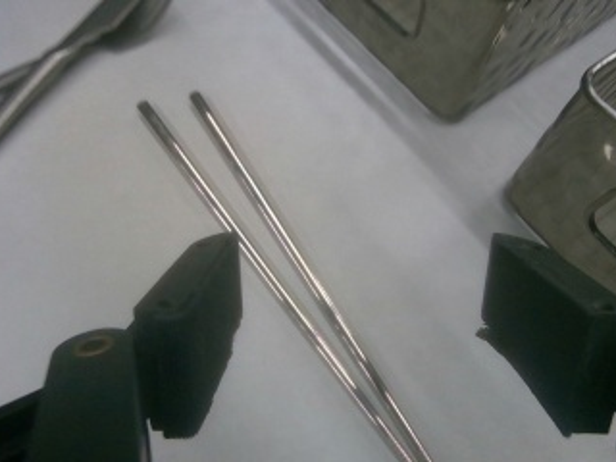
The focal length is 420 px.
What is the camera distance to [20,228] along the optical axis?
0.206m

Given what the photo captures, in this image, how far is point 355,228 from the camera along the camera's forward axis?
19.8 centimetres

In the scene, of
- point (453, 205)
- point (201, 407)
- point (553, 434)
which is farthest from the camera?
point (453, 205)

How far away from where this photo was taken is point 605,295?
0.068 metres

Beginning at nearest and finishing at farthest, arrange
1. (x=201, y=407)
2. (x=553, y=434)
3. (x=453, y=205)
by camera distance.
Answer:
(x=201, y=407) → (x=553, y=434) → (x=453, y=205)

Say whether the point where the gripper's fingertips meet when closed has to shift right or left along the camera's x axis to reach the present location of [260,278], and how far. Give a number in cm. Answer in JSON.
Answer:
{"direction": "left", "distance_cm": 3.5}

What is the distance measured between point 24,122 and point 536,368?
26.0 centimetres

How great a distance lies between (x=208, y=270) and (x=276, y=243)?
11.6 centimetres

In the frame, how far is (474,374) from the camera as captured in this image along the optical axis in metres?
0.172

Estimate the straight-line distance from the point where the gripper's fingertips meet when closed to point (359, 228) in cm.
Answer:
8.7

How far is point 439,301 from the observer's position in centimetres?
18.4

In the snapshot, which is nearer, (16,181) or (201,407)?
(201,407)

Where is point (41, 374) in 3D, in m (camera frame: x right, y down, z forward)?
(-0.112, 0.061, 0.180)

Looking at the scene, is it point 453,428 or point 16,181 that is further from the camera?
point 16,181

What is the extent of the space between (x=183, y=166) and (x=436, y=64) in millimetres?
132

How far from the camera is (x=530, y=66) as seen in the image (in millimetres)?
215

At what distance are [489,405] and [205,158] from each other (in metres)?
0.174

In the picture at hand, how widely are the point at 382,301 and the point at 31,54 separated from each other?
0.789ft

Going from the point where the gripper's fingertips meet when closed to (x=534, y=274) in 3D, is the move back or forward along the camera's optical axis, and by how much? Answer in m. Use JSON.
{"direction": "back", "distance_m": 0.034}

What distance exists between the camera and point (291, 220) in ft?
0.661

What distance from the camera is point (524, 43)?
18.5cm

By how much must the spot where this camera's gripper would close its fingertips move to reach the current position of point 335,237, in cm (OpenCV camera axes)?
(0.0, -0.3, 8.5)

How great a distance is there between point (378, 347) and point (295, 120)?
0.122m

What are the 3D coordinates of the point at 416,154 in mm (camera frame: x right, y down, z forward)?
(56, -39, 211)

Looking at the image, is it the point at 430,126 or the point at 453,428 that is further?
the point at 430,126

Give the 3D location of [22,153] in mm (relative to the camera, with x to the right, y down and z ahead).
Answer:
(-148, -40, 221)

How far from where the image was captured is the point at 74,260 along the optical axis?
19.8cm
